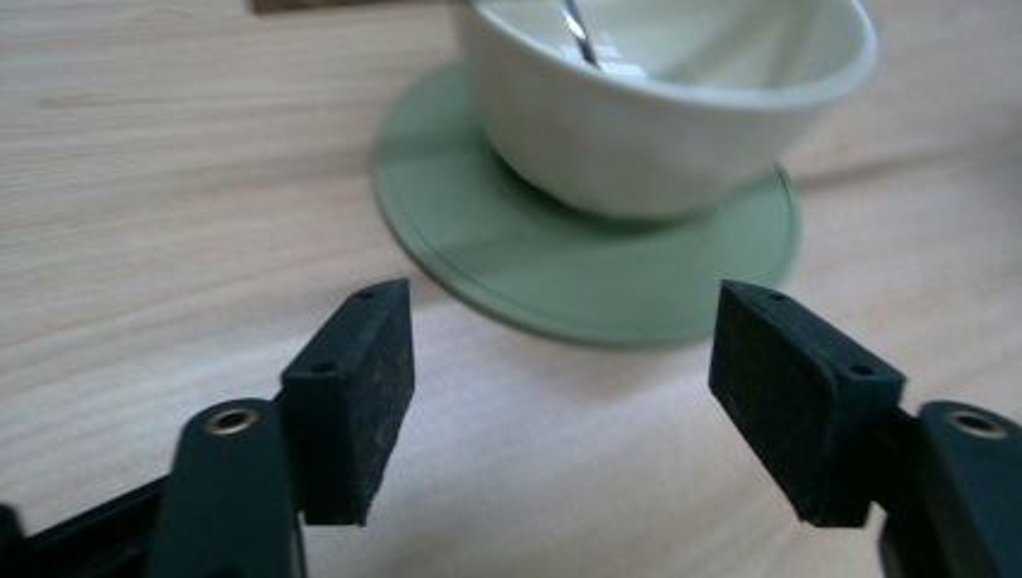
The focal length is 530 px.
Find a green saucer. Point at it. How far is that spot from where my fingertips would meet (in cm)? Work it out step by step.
Where the fingertips would meet: pixel (555, 324), depth: about 11.4 cm
Green saucer: pixel (591, 280), depth: about 16.3 cm
Forward = object depth - fingertip depth = 16.3 - 11.4 = 4.9 cm
Right of the fingertips: about 1.5 cm
Down from the fingertips: about -1.0 cm
Straight-line distance = sqrt(forward^2 + right^2 + down^2) = sqrt(4.9^2 + 1.5^2 + (-1.0)^2) = 5.2 cm
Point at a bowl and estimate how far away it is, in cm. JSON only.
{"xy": [639, 136], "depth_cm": 12.2}
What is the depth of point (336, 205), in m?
0.17
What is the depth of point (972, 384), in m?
0.16
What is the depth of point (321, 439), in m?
0.07
